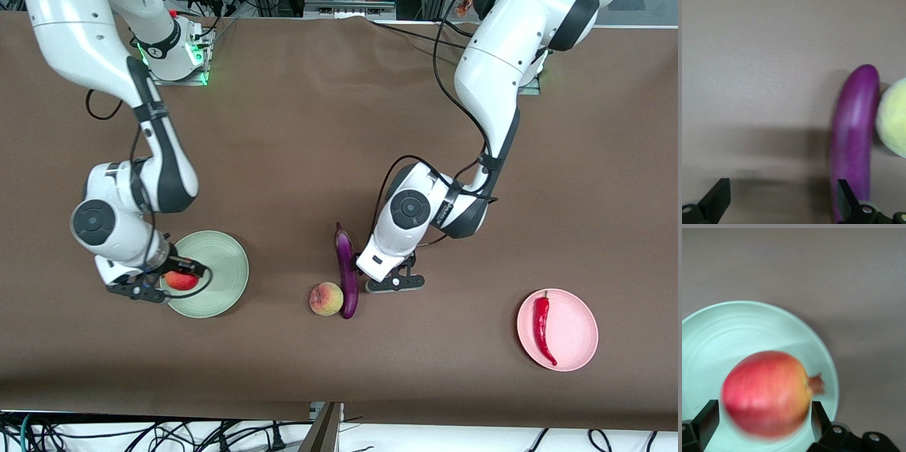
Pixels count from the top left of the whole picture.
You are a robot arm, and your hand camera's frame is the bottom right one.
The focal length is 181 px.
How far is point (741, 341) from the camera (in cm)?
23.2
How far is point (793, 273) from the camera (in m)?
0.23
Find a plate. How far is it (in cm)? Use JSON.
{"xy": [693, 354], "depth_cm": 23.1}
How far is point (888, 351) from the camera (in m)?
0.23
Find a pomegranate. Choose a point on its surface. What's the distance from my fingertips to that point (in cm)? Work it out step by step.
Where the fingertips would meet: pixel (766, 406), depth ~ 16.4 cm
Pomegranate: pixel (768, 391), depth ~ 12.9 cm
Ahead = object depth - fingertip depth = 12.9 - 16.4 = -3.5 cm
Right of the fingertips ~ 0.4 cm
Down from the fingertips ~ -2.4 cm
Straight-line distance = sqrt(ahead**2 + right**2 + down**2) = sqrt((-3.5)**2 + 0.4**2 + (-2.4)**2) = 4.3 cm
